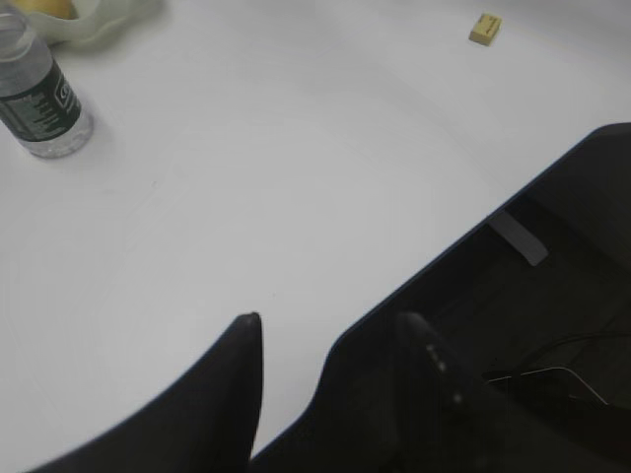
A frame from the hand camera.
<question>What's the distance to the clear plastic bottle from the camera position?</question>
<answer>36.7 cm</answer>
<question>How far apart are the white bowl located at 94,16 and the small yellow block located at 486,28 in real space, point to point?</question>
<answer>37.8 cm</answer>
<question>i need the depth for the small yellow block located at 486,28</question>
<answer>48.3 cm</answer>
